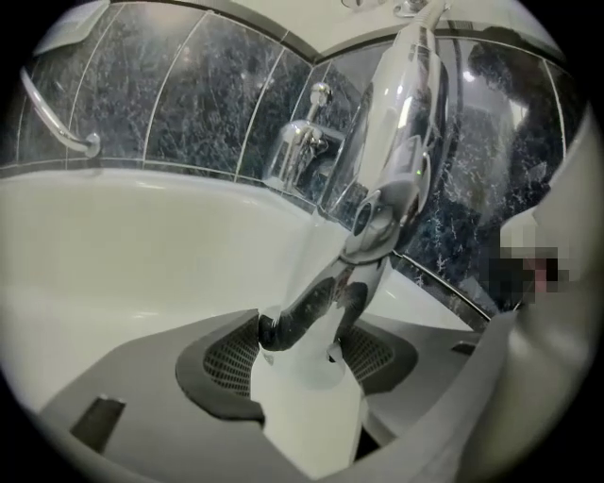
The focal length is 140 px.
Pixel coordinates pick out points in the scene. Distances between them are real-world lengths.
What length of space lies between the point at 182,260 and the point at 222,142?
29.7 centimetres

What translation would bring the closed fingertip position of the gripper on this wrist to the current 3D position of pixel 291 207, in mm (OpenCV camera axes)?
(-25, -127, 212)

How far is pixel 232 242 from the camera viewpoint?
300 millimetres

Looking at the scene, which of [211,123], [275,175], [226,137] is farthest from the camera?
[275,175]

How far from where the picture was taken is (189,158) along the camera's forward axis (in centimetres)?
25.8

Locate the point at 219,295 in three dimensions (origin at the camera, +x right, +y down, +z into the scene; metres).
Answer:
(-0.199, 0.143, 0.317)

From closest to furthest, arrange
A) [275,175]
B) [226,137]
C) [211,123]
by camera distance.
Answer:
1. [211,123]
2. [226,137]
3. [275,175]

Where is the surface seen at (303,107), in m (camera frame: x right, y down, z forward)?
(0.013, -0.359, 0.304)

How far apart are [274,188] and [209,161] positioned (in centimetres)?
18.7

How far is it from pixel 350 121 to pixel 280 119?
22.6 centimetres

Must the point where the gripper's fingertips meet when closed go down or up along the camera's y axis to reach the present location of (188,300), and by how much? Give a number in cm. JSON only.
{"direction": "down", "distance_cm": 10.1}

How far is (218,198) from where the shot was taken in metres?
0.280

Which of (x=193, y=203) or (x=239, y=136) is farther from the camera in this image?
(x=239, y=136)

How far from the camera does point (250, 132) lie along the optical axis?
0.310 metres

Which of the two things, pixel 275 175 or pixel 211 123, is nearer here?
pixel 211 123

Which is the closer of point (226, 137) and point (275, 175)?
point (226, 137)

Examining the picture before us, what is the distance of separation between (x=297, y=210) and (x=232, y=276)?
0.712 feet

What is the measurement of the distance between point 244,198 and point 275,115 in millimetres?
253

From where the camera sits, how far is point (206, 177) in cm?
30.6

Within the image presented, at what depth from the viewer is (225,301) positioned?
320 mm

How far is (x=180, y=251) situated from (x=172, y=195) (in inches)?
4.84

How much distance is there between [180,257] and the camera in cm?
26.8

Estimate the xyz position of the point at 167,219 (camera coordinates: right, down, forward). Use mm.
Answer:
(-275, -41, 235)

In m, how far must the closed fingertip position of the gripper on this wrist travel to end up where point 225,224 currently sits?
0.261

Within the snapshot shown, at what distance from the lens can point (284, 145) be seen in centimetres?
35.5

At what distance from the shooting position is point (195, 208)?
0.262m
